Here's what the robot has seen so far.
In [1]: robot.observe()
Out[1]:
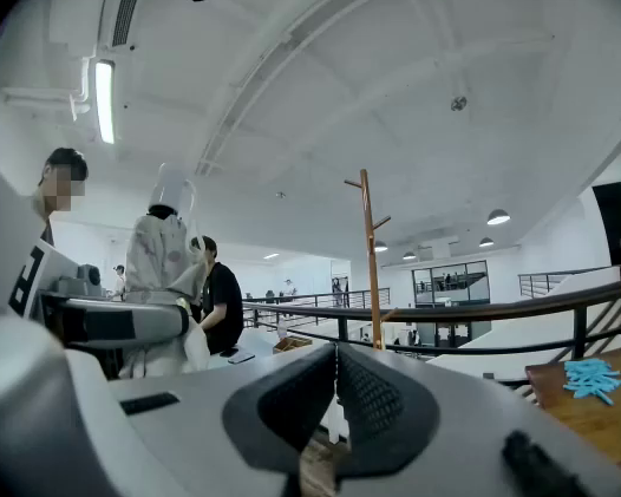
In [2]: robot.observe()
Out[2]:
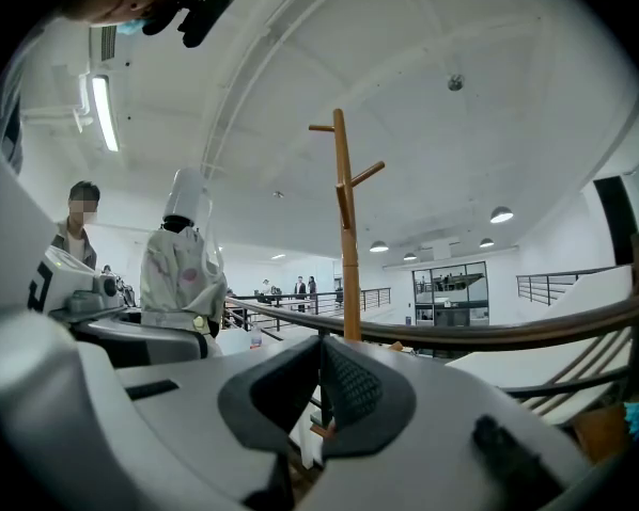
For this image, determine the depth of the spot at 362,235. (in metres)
Estimated at 5.47 metres.
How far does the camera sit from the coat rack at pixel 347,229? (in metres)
Its depth is about 0.33 metres.
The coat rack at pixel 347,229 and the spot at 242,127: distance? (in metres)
It's about 3.03 metres.
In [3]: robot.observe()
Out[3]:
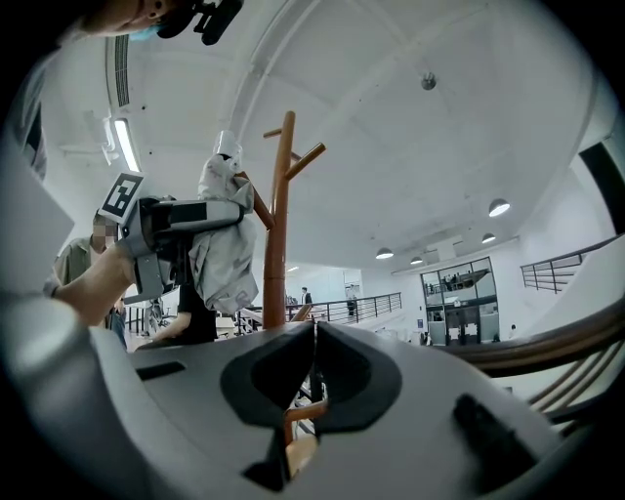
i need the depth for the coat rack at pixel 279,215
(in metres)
Estimated at 0.24 metres.
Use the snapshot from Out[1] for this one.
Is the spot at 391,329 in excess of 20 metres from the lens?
no
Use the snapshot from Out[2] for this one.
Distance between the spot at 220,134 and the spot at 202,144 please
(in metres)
Around 0.44 metres, point to point.
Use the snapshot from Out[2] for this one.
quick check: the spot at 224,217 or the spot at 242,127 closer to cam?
That would be the spot at 242,127.
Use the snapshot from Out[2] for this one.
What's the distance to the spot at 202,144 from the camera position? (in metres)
Close to 2.15 metres.
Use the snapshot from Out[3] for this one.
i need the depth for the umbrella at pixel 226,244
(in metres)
Around 0.15 metres.
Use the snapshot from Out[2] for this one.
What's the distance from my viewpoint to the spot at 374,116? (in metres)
2.07 metres from the camera.
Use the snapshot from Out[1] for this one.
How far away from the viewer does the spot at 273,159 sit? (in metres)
That's 3.41 metres.
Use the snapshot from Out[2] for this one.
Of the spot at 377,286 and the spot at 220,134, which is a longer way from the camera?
The spot at 377,286 is farther.
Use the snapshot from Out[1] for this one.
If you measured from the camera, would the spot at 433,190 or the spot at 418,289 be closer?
Pretty sure it's the spot at 433,190.
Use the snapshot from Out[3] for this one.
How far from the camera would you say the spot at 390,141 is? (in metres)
I'd say 2.24 metres.
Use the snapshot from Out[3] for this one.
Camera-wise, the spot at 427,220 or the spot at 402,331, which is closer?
Should be the spot at 427,220.
